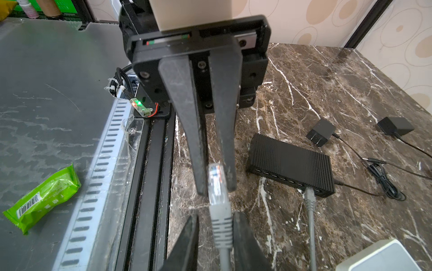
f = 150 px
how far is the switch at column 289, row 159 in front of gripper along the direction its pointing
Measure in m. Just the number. 0.16
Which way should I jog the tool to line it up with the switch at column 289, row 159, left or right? right
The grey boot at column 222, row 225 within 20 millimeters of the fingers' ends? yes
